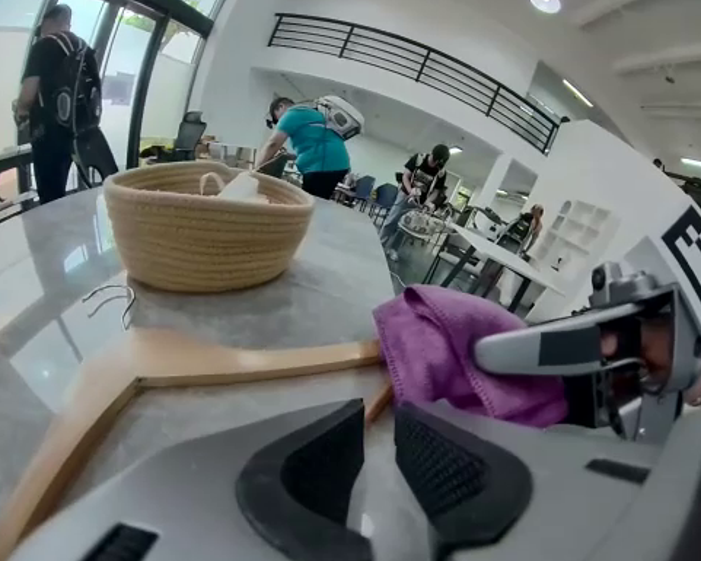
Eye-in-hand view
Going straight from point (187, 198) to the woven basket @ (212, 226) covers 3 centimeters.
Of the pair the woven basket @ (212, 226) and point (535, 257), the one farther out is point (535, 257).
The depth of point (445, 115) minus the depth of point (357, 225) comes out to 278 centimeters.
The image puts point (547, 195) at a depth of 313 centimeters.
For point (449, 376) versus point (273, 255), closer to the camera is point (449, 376).
